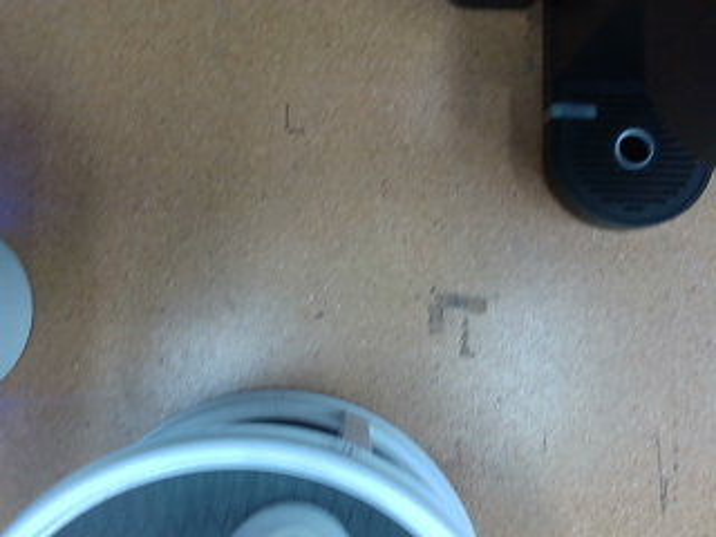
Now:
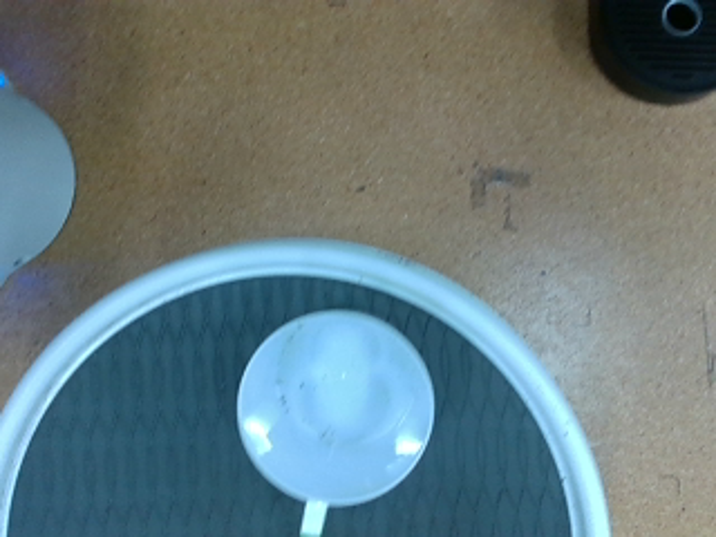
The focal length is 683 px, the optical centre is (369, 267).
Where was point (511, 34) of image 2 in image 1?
[466, 161]
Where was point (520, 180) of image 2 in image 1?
[477, 305]
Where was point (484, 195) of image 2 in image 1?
[441, 321]
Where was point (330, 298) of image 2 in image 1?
[273, 489]
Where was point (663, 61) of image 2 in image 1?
[614, 194]
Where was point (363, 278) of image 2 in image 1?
[306, 473]
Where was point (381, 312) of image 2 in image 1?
[324, 502]
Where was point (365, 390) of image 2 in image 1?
out of view
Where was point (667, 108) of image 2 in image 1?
[621, 234]
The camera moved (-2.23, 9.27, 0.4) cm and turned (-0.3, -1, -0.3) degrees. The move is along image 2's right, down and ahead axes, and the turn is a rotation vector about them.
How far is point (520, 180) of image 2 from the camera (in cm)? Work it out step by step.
Same point in image 1: (477, 305)
Lens distortion: small
Corrected for the turn = (477, 305) rotated by (0.3, 1, 0.3) degrees = (489, 302)
Disparity in y = 302 − 180 = 122 px
Pixels from centre = 302 − 267 = 35 px
Depth = (focal length × move down − pixels from centre × move ahead) ÷ disparity = (683 × 9.27 − 35 × 0.4) ÷ 122 = (6331.41 − 14) ÷ 122 = 6317.41 ÷ 122 = 51.8 cm
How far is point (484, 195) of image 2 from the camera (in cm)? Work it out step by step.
Same point in image 1: (441, 321)
Lens distortion: small
Corrected for the turn = (441, 321) rotated by (0.3, 1, 0.3) degrees = (453, 318)
Disparity in y = 318 − 195 = 123 px
Pixels from centre = 318 − 267 = 51 px
Depth = (focal length × move down − pixels from centre × move ahead) ÷ disparity = (683 × 9.27 − 51 × 0.4) ÷ 123 = (6331.41 − 20.4) ÷ 123 = 6311.01 ÷ 123 = 51.3 cm
